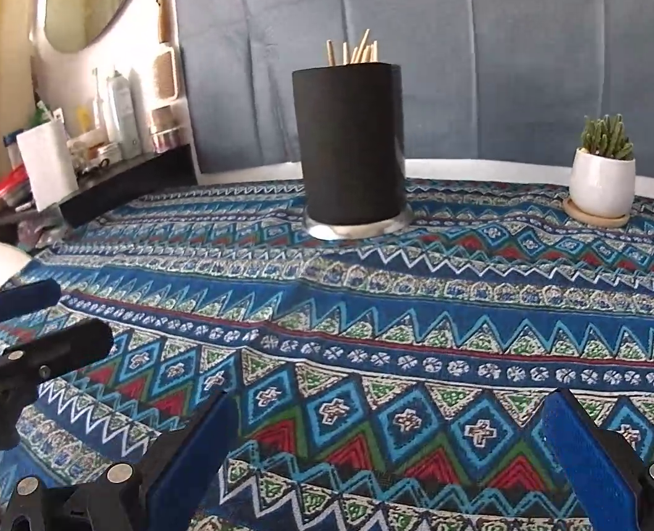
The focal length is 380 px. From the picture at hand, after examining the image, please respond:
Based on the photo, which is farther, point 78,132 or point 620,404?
point 78,132

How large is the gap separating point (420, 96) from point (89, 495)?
0.622 metres

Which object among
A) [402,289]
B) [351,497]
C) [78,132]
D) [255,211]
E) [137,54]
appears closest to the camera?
[351,497]

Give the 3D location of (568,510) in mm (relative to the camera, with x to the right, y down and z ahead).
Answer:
(91, 96, 103)

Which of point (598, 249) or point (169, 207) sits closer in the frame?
point (598, 249)

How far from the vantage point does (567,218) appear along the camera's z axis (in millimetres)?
350

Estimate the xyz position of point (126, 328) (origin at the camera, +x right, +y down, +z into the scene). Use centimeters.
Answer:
(-16.3, 4.8, 27.3)

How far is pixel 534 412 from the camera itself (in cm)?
15.2

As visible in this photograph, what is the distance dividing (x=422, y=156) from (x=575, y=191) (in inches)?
11.62

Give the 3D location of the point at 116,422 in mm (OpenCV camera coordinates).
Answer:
(-126, 87, 183)

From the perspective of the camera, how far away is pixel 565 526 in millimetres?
97

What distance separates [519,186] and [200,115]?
639 mm

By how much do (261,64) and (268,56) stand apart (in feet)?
0.072

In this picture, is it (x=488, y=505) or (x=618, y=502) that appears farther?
(x=488, y=505)

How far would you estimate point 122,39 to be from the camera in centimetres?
71.6

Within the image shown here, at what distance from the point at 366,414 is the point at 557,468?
0.306 feet

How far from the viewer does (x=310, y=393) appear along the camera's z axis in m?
0.191

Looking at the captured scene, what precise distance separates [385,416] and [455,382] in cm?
4.2

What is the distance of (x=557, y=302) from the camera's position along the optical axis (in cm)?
22.6

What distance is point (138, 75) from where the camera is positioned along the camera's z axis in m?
0.745

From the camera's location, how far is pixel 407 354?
0.207 m

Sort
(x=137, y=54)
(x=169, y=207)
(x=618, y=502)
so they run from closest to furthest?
(x=618, y=502) < (x=169, y=207) < (x=137, y=54)

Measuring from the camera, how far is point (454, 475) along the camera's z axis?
0.134 meters
